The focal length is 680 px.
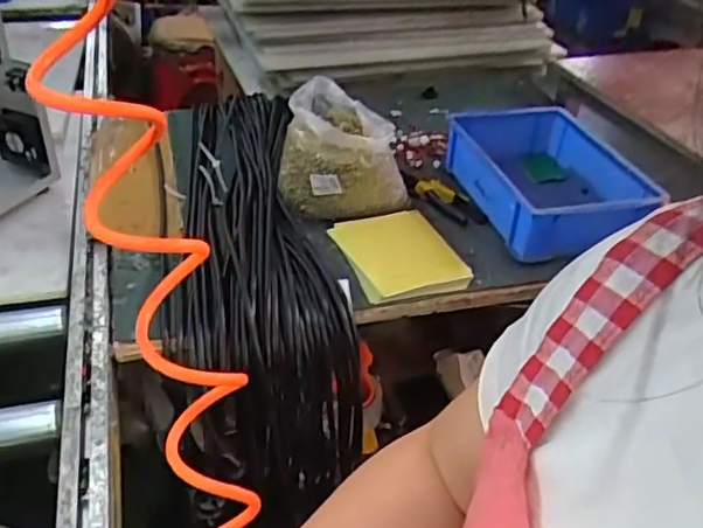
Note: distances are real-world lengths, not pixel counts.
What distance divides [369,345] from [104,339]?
1.930 ft

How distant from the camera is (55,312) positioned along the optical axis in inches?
31.35

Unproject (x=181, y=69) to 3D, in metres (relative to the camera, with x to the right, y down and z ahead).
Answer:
(-0.568, -0.650, 2.287)

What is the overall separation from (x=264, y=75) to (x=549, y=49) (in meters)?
0.62

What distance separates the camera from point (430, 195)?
39.98 inches

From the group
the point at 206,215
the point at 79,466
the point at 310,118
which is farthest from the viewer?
the point at 206,215

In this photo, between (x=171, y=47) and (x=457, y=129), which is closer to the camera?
(x=457, y=129)

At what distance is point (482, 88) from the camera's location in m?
1.39

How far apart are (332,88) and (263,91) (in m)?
0.33

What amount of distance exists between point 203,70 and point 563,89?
4.393 feet

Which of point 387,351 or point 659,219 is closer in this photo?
point 659,219

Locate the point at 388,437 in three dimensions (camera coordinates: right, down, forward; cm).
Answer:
(6.2, 29.4, 116.0)

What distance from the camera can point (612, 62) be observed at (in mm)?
1418

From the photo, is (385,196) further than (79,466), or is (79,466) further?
(385,196)

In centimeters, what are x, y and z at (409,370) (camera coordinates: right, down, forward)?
(11.2, 20.8, 133.1)

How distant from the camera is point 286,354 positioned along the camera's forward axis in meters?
0.87

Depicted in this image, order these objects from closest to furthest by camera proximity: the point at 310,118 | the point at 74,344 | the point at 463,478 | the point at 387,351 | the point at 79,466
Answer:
1. the point at 463,478
2. the point at 79,466
3. the point at 74,344
4. the point at 310,118
5. the point at 387,351

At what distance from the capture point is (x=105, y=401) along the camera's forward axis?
66.5 cm

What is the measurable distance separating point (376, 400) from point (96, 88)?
2.657 feet

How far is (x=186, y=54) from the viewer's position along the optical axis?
231.2 centimetres

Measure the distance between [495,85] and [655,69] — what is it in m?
0.32

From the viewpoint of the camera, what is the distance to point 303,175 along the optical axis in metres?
0.93

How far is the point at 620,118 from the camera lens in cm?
140.1
